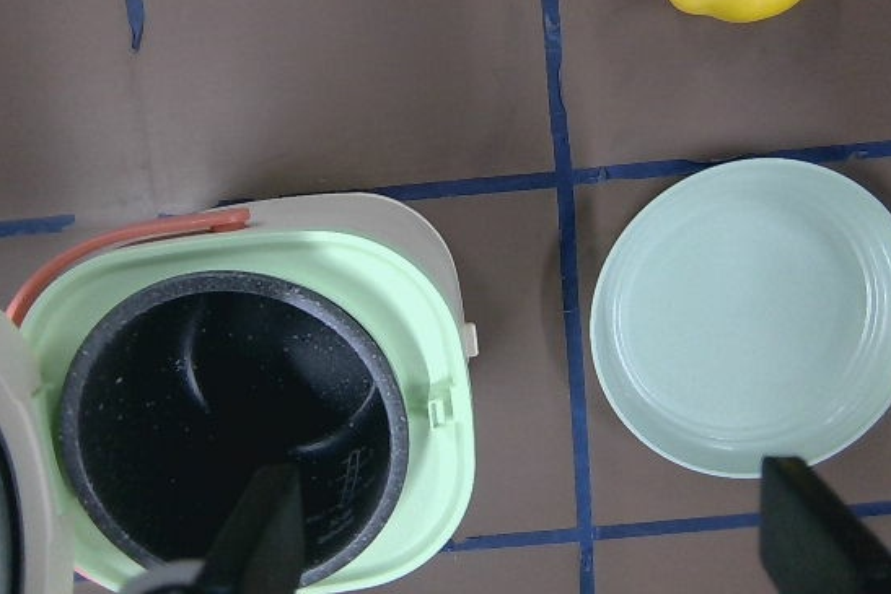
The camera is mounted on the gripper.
Operator question: is the open cooker seen at (238, 415) on the right of the gripper? Answer yes or no.
no

